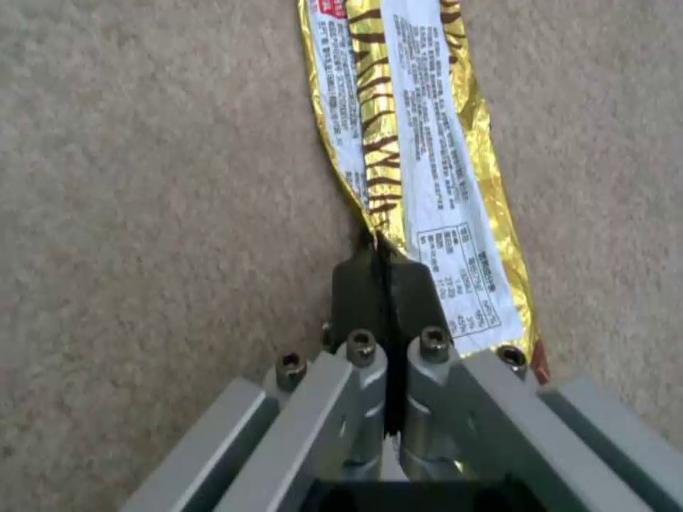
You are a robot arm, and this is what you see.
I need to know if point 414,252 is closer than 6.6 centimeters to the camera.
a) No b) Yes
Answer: a) No
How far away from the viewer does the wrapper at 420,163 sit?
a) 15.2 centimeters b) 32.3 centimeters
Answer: a) 15.2 centimeters
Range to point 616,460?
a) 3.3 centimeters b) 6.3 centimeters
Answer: b) 6.3 centimeters
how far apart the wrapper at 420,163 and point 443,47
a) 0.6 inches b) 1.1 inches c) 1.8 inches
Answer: c) 1.8 inches
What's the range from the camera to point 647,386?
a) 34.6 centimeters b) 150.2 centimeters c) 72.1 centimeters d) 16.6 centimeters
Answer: d) 16.6 centimeters
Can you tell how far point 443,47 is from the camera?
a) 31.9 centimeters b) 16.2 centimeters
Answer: b) 16.2 centimeters
